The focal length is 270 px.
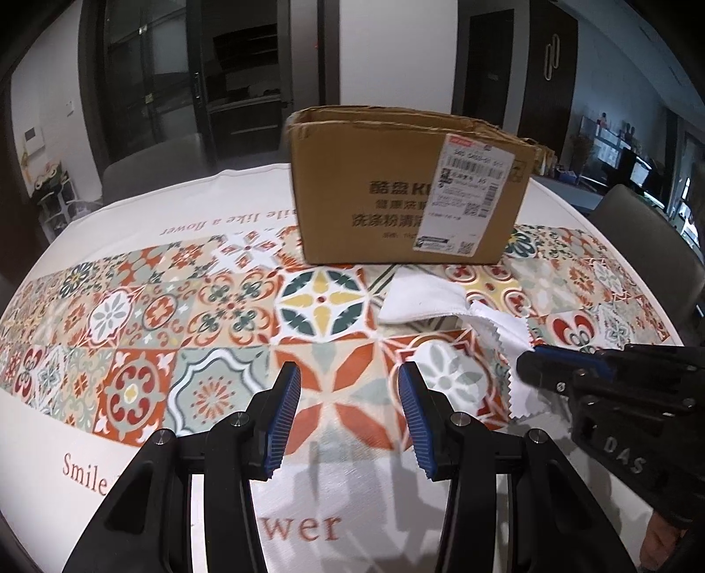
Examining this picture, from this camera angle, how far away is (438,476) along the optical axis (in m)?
0.06

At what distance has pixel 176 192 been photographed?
48.7 cm

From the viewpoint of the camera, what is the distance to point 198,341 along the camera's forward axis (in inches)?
8.58

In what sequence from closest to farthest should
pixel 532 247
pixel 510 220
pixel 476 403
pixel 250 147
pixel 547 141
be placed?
pixel 476 403
pixel 510 220
pixel 532 247
pixel 547 141
pixel 250 147

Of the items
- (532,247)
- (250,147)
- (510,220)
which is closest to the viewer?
(510,220)

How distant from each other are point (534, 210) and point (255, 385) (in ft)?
1.81

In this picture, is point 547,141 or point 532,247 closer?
point 532,247

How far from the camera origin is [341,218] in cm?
24.5

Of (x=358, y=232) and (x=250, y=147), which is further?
(x=250, y=147)

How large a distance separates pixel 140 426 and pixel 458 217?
0.35m

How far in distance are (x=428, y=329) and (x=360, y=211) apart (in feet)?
0.40

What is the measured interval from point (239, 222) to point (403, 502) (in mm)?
387

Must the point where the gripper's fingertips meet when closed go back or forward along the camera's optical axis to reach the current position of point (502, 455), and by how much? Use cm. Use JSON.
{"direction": "back", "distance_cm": 6.7}

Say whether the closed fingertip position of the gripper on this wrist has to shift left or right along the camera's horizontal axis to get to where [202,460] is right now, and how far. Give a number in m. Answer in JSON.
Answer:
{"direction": "left", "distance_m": 0.045}

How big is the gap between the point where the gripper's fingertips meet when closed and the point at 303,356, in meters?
0.09

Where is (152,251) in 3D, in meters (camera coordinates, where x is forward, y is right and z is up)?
(0.326, -0.298, 0.074)

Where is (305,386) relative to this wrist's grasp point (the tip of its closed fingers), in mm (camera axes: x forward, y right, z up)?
(63, -32, -30)

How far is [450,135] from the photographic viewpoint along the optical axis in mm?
184

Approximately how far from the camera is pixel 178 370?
0.643 ft

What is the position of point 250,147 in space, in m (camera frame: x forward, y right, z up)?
(2.705, -1.170, 1.810)

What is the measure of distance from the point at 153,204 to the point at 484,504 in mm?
666

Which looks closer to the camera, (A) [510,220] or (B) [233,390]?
(B) [233,390]

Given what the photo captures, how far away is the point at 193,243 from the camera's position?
331mm

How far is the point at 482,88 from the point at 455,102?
22.68 inches

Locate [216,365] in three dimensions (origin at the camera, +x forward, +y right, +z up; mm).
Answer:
(203, -111, -55)

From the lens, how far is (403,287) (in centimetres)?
25.1

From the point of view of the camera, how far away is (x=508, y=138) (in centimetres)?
22.3
